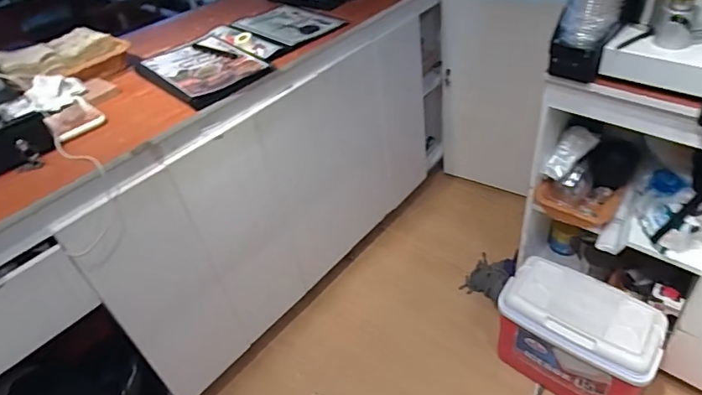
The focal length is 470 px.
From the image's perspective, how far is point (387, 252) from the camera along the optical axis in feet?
6.37

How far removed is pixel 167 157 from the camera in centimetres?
109.7

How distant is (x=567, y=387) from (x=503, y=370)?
0.653 feet

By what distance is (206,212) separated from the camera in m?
1.27

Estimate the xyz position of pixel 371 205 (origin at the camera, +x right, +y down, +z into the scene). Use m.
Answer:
(0.085, 0.029, 1.846)

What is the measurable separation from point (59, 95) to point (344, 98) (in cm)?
76.4

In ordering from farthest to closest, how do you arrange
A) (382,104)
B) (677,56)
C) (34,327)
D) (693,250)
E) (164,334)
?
(382,104) > (164,334) > (693,250) > (34,327) > (677,56)

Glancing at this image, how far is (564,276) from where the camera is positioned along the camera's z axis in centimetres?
136.0

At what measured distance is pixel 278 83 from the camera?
1245 millimetres

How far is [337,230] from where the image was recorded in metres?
1.75

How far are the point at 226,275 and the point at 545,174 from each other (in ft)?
3.17

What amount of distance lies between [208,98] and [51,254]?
458 mm

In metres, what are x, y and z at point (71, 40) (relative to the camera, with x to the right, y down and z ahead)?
(-0.755, -0.428, 1.286)

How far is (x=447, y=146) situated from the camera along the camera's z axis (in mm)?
2146

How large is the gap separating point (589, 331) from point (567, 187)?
38.4 centimetres

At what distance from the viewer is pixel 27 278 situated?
0.96 m

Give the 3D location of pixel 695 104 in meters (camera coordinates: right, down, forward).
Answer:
(0.681, -0.184, 0.879)

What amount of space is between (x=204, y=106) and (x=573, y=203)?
1.00 m

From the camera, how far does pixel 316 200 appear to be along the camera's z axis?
5.286 feet

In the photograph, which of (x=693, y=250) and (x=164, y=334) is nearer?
(x=693, y=250)

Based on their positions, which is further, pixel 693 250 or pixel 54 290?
pixel 693 250

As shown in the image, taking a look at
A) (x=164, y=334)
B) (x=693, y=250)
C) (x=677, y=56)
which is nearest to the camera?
(x=677, y=56)
